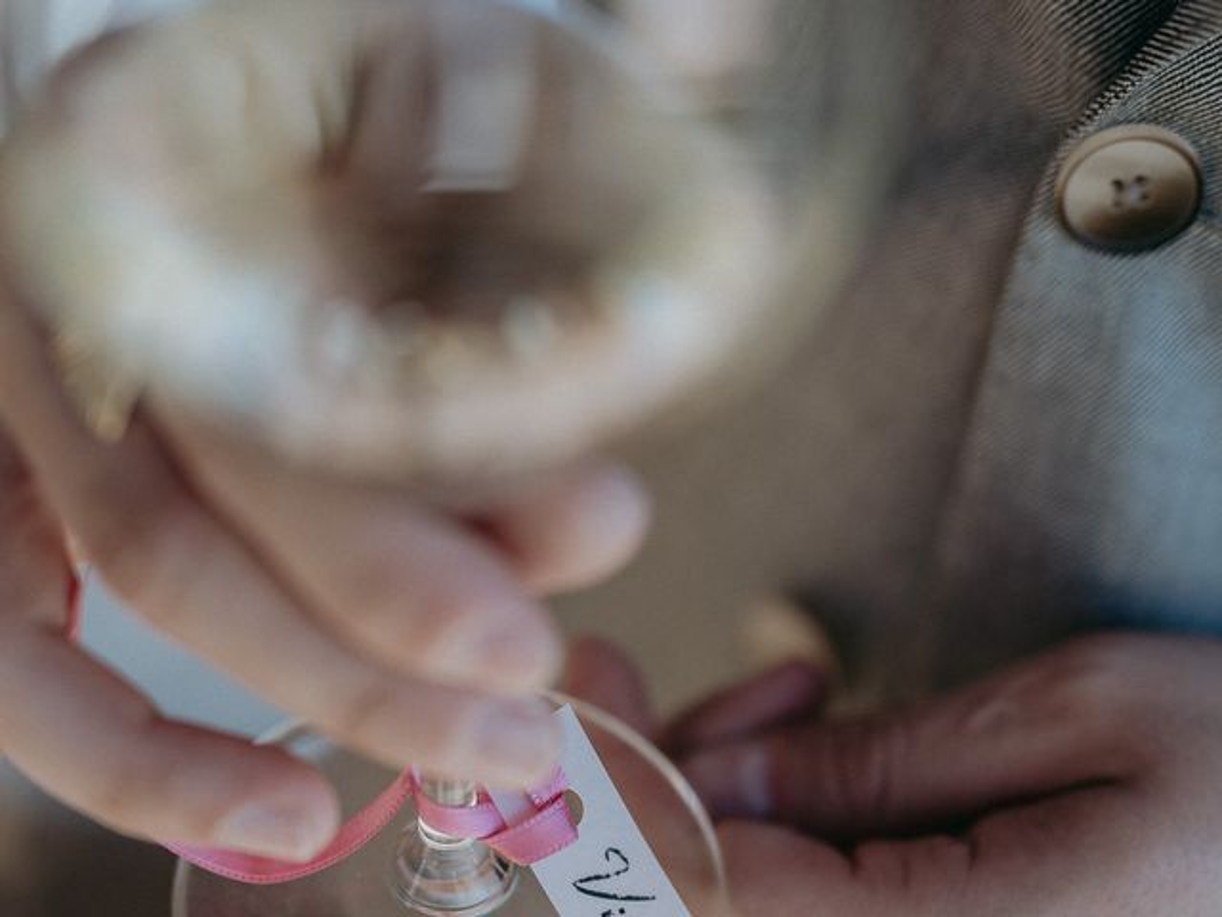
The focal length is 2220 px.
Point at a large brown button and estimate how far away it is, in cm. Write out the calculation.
Position in the image: (1131, 188)
Edges: (1060, 207), (1200, 170)
Span in the image = √((1200 - 1060)² + (207 - 170)²) = 145 px
Real span ≈ 2.0 cm
Distance from the camera = focal length × real span / span in the image = 2220 × 2.0 / 145 = 30.6 cm
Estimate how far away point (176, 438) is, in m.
0.25
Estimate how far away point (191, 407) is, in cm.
24.6
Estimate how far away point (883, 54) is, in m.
0.30
